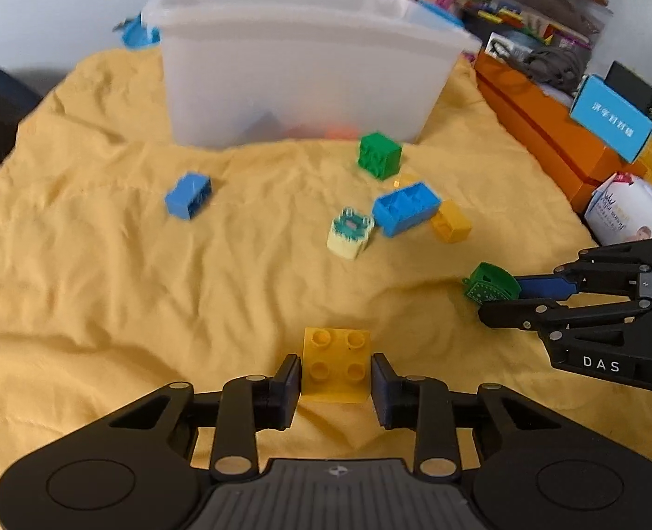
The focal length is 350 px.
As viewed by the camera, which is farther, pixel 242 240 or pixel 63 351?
pixel 242 240

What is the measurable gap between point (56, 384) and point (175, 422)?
113 mm

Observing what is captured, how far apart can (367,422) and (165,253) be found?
0.487 ft

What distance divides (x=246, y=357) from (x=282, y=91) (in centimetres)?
18.9

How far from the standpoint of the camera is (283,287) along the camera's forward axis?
0.196m

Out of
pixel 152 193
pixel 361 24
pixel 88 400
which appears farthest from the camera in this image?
pixel 152 193

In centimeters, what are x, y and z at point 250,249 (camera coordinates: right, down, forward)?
(-4.6, -1.0, 20.9)

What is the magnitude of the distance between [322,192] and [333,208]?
18 millimetres

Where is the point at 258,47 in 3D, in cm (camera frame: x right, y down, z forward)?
(-4.6, -14.7, 19.8)

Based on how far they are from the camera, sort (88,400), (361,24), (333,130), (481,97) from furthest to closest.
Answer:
(481,97), (333,130), (361,24), (88,400)

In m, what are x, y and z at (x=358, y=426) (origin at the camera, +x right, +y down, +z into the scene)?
(0.015, 0.075, 0.149)

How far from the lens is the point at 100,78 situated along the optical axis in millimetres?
300

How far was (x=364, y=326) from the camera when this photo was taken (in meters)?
0.187

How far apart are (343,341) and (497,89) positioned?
0.481 meters

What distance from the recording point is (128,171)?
0.728ft

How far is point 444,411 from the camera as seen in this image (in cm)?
7.8

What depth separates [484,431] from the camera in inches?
3.04

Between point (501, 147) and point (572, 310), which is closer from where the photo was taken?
point (572, 310)

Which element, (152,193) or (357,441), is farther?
(152,193)

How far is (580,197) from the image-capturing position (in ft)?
1.045

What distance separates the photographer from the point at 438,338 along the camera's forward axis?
18.8cm

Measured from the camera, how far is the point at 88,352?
0.140 m

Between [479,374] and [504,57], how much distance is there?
1.418 ft
